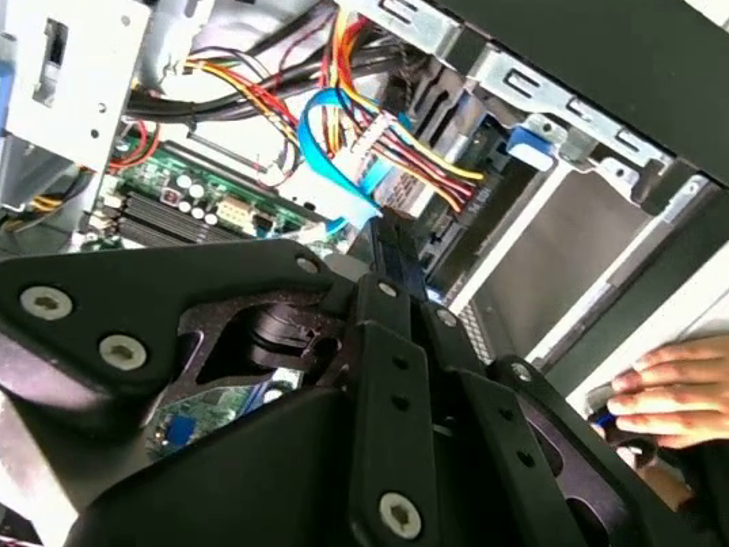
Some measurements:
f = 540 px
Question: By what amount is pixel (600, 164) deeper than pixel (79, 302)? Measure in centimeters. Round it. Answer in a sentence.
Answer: The front-to-back separation from pixel (79, 302) back to pixel (600, 164) is 13 cm.

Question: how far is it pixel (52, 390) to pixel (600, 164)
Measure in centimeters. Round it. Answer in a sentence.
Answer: The segment joining pixel (52, 390) and pixel (600, 164) has a length of 20 cm.

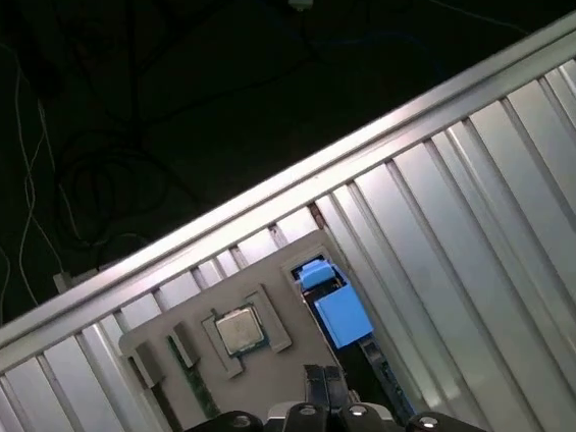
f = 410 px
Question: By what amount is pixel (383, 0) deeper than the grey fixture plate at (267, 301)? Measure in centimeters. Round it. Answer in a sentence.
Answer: The front-to-back separation from the grey fixture plate at (267, 301) back to pixel (383, 0) is 89 cm.

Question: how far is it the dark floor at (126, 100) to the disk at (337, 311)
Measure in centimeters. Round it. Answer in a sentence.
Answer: The segment joining the dark floor at (126, 100) and the disk at (337, 311) has a length of 120 cm.

